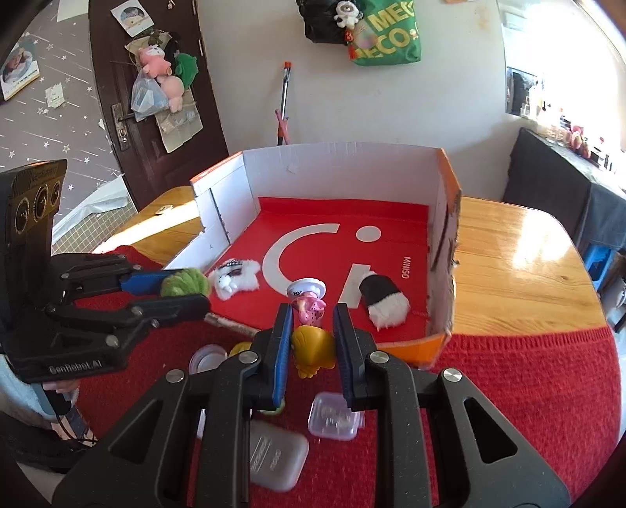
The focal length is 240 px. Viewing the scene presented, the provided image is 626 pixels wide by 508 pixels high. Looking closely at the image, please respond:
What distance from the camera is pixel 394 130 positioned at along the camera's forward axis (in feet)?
3.447

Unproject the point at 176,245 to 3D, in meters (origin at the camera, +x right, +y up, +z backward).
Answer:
(-0.231, 0.011, -0.371)

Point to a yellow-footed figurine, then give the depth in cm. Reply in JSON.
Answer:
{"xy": [311, 340], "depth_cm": 10.1}

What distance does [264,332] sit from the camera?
96 mm

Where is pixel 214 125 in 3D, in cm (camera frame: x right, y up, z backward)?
(-63.9, 84.5, -136.5)

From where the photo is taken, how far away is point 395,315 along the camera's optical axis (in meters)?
0.178

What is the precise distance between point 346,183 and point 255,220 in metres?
0.150

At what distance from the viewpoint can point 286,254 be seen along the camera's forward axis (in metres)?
0.295

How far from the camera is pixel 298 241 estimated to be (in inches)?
12.23

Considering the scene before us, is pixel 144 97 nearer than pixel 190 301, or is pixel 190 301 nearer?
pixel 190 301

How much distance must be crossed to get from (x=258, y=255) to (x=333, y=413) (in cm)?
21.0

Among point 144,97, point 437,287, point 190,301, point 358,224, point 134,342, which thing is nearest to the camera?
point 134,342

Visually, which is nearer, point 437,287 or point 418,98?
point 437,287

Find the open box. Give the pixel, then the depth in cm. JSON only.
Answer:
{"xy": [344, 164], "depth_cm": 29.1}

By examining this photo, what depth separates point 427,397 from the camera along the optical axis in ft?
0.203

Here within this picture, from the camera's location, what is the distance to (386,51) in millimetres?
694

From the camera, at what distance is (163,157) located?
1097mm

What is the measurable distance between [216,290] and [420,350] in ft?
0.665

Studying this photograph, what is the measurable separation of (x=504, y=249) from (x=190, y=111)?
155.0cm
